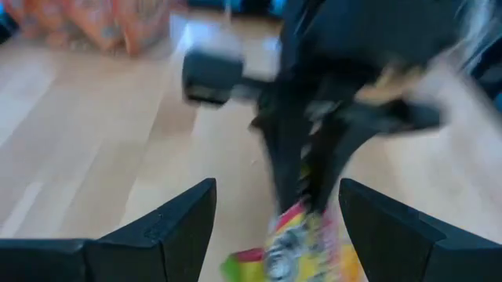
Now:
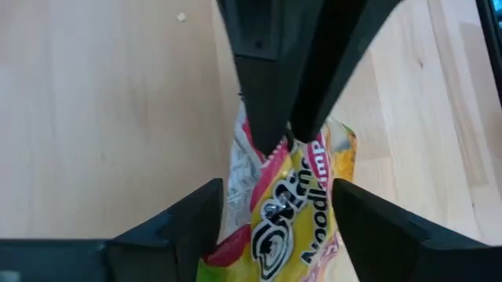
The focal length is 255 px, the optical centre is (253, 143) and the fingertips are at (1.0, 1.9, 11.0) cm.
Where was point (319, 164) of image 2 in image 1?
[326, 244]
